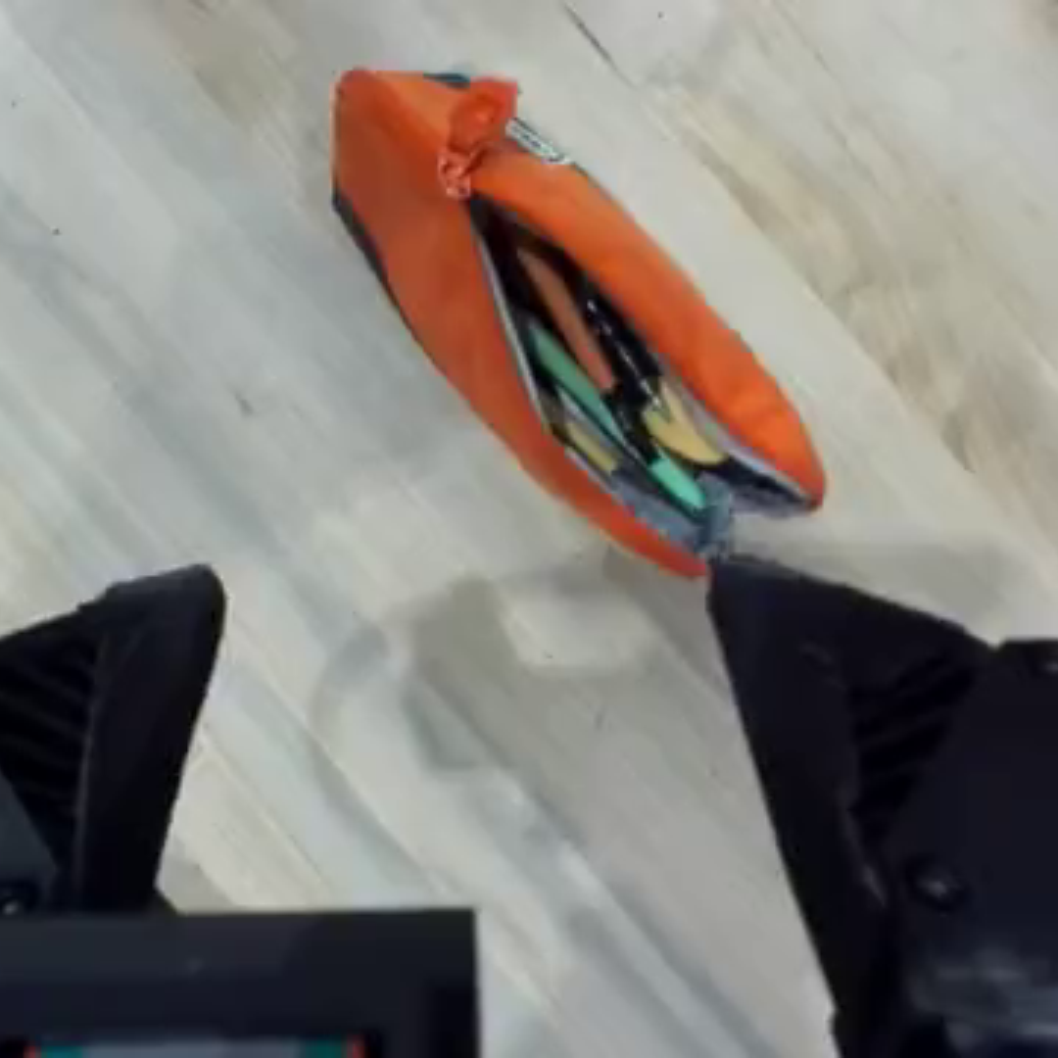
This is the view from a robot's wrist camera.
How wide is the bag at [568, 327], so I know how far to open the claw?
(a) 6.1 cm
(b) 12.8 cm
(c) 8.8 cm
(c) 8.8 cm
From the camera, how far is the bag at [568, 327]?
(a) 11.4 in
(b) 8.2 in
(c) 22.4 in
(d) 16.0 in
(d) 16.0 in
